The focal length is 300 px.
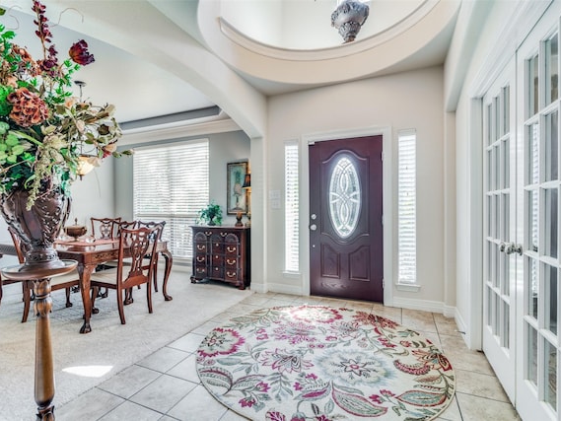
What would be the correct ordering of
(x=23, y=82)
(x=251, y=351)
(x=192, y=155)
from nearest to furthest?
(x=23, y=82) → (x=251, y=351) → (x=192, y=155)

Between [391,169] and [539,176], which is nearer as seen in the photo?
[539,176]

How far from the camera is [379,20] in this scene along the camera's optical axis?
13.4ft

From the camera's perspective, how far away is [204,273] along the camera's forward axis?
186 inches

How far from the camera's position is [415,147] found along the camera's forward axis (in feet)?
11.8

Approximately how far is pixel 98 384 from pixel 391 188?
3438 mm

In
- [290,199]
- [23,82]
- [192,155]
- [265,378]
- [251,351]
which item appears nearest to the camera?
[23,82]

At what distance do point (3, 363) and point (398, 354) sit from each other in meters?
3.16

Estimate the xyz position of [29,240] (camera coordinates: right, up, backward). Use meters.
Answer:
(-0.91, -0.11, -1.05)

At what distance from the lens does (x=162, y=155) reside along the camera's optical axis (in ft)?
19.3

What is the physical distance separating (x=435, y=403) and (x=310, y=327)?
51.9 inches

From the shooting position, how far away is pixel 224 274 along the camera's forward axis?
457cm

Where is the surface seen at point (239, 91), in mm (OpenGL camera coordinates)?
(-520, 1489, -3709)

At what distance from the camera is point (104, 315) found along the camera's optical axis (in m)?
3.30

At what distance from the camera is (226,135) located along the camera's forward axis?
5239 mm

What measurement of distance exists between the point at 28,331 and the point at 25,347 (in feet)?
1.26

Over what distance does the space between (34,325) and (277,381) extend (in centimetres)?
268

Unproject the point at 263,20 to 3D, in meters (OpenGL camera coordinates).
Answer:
(-0.25, 2.74, -4.30)

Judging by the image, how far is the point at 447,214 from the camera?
11.2ft

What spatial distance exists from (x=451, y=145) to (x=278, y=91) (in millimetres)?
2263

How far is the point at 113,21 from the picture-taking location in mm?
2260

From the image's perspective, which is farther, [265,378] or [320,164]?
[320,164]
